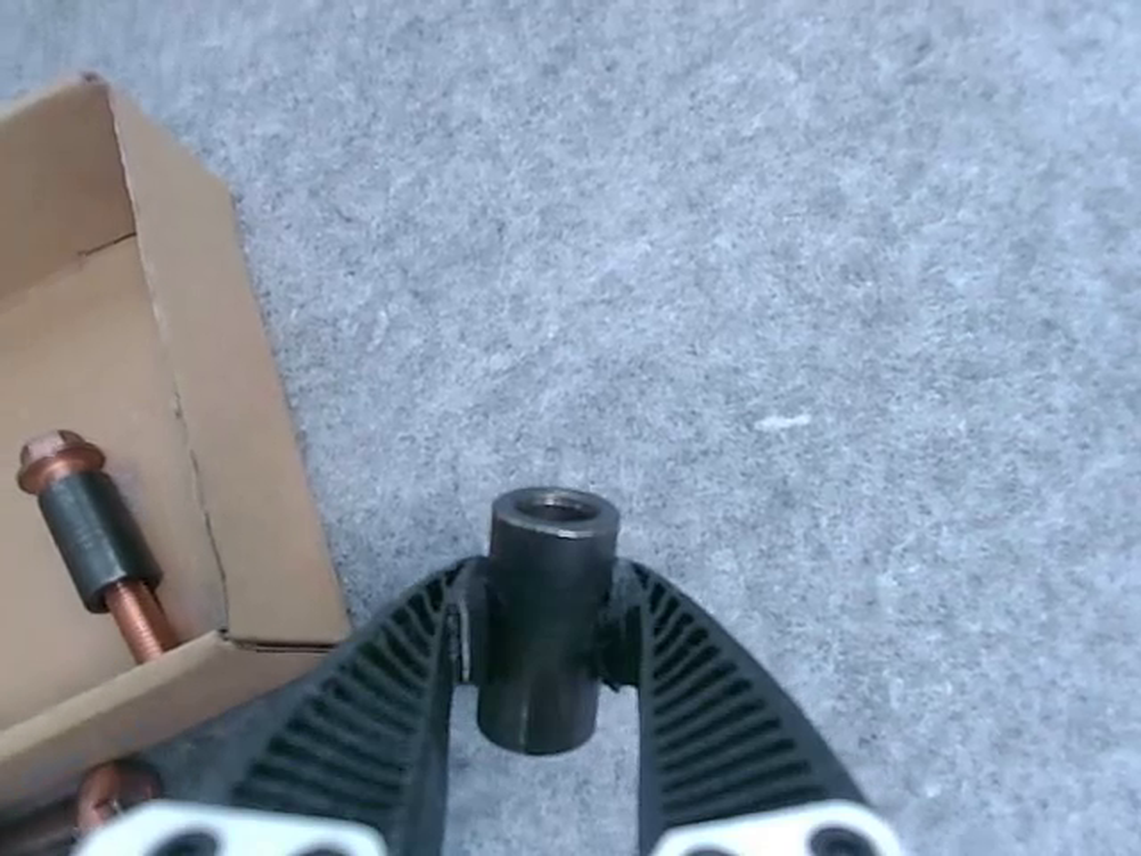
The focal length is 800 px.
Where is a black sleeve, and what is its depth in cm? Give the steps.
Location: (549, 625)
Endpoints: (516, 751), (552, 488)
Apparent size = √((552 − 516)² + (751 − 488)²) = 265 px
Physical size ≈ 4.1 cm
Depth = focal length × physical size / apparent size = 800 × 4.1 / 265 = 12.4 cm
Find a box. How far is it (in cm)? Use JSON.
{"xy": [198, 395], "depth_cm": 17.6}
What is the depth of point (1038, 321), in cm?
18.6
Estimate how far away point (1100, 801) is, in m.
0.159
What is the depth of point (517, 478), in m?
0.202
